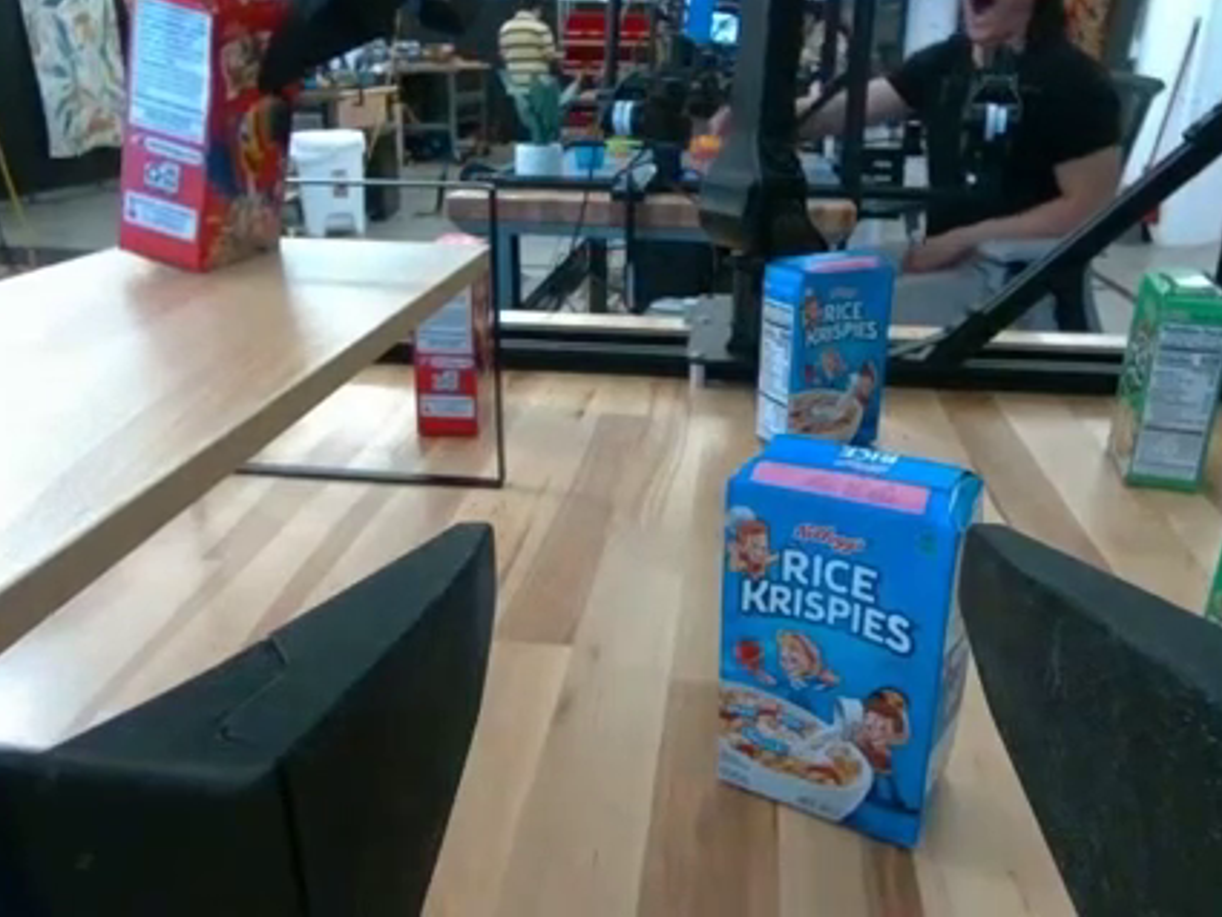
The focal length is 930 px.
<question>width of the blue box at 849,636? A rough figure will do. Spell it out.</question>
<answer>three inches</answer>
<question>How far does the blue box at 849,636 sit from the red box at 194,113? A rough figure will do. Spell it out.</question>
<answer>fourteen inches</answer>
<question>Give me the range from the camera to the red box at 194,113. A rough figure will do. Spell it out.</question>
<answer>sixteen inches</answer>
